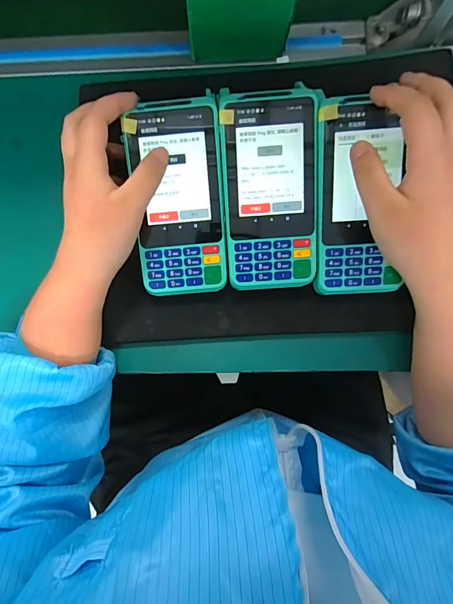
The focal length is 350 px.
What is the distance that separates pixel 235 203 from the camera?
293 mm

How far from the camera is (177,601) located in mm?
155

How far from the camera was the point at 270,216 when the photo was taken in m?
0.296

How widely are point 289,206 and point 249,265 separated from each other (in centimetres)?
5.6

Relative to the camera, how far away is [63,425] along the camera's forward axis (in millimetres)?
259

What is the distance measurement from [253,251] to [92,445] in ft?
0.687

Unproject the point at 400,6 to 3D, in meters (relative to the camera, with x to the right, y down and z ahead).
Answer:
(0.159, -0.271, 0.363)

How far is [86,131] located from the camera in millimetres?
256

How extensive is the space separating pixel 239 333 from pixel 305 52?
0.285m

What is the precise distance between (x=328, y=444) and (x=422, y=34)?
0.370 meters

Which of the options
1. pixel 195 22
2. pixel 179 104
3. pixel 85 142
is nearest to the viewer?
pixel 85 142

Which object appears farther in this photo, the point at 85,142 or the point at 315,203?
the point at 315,203

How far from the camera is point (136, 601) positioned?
5.98 inches

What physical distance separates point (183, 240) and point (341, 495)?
0.217m

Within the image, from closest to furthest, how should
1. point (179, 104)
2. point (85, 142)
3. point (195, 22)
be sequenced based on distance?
point (85, 142), point (179, 104), point (195, 22)

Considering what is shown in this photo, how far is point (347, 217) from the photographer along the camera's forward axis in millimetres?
298

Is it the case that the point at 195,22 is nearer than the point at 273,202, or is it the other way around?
the point at 273,202

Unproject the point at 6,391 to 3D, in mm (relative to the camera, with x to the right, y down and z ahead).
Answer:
(-156, 64, 235)

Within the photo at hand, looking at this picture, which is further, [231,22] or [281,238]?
[231,22]

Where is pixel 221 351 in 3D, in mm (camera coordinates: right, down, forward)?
(-5, 50, 339)

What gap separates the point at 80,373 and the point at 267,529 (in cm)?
16.4

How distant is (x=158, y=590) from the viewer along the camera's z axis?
15.7cm

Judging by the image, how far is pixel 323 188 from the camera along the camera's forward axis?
0.295 m
